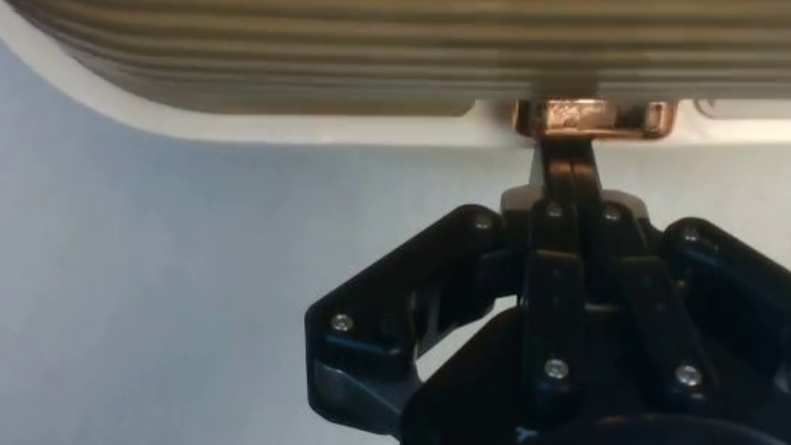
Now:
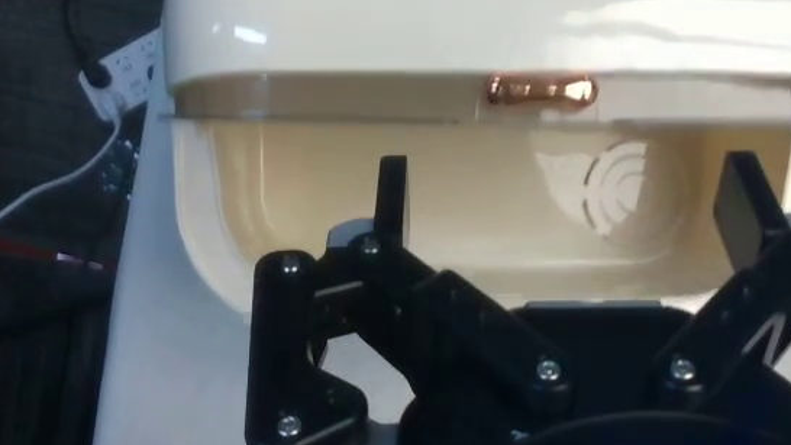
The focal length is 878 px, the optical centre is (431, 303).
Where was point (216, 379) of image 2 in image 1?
[117, 203]
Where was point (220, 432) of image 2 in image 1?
[133, 282]
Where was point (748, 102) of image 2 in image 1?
out of view
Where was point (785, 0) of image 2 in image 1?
out of view
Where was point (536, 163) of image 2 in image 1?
out of view
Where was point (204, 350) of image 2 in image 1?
[94, 159]
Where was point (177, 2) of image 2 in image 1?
out of view
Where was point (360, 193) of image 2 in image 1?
out of view
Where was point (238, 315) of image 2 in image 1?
[139, 104]
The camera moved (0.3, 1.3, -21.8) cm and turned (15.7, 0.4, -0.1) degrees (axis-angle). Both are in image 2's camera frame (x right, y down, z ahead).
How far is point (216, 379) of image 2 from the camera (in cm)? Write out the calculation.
In image 1: (117, 203)
Lens distortion: small
With the camera's turn undone = (117, 203) rotated by (-15.7, -0.4, 0.1) degrees = (108, 445)
Disparity in x = 108 - 216 = -108 px
Pixels from centre = 108 - 431 = -323 px
Depth = (focal length × move right - pixels from centre × move ahead) / disparity = (878 × 0.3 - (-323) × (-21.8)) / (-108) = (263.4 - 7041.4) / (-108) = -6778 / (-108) = 62.8 cm
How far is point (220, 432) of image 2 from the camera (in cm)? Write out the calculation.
In image 1: (133, 282)
Lens distortion: small
With the camera's turn undone = (133, 282) rotated by (-15.7, -0.4, 0.1) degrees = (116, 527)
Disparity in x = 116 - 220 = -104 px
Pixels from centre = 116 - 431 = -315 px
Depth = (focal length × move right - pixels from centre × move ahead) / disparity = (878 × 0.3 - (-315) × (-21.8)) / (-104) = (263.4 - 6867) / (-104) = -6603.6 / (-104) = 63.5 cm
